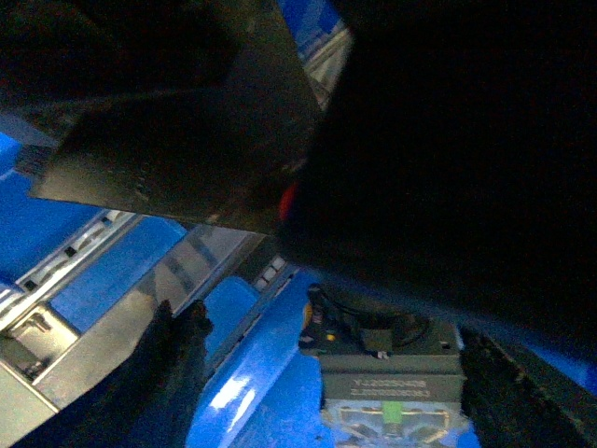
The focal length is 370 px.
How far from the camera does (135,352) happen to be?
7.5 cm

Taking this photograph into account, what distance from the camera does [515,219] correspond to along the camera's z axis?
0.031 m

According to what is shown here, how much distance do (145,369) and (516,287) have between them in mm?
68

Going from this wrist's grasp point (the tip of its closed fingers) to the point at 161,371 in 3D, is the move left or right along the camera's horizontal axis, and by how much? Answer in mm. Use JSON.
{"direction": "left", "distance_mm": 36}

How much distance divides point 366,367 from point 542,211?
8.5 centimetres

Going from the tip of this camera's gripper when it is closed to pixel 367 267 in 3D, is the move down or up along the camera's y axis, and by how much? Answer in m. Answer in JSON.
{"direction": "up", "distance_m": 0.019}

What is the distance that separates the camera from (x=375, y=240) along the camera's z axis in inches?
1.43

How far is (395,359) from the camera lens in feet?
0.329

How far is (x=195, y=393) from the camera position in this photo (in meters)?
0.073

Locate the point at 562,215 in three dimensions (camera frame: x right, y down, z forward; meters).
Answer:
(0.021, -0.001, 0.029)

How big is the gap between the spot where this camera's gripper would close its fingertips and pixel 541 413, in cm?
5.1

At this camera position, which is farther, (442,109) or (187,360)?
(187,360)

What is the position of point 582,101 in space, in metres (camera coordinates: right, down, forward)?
(0.023, -0.010, 0.030)

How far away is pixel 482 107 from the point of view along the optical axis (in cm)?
3.4

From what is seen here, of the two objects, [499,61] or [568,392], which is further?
[568,392]

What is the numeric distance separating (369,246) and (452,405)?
0.234ft

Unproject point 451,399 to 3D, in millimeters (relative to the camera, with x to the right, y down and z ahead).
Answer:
(37, 41, 88)

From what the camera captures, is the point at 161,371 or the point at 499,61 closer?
the point at 499,61

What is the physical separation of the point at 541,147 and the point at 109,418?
72mm

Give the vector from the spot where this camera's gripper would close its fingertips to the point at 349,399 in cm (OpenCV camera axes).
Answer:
(0.7, 2.8, 0.9)

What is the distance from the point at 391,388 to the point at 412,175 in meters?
0.084

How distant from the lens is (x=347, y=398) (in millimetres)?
109

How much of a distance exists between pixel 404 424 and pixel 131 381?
7.2 centimetres

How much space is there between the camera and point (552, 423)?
6.2cm

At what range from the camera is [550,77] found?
0.031 metres
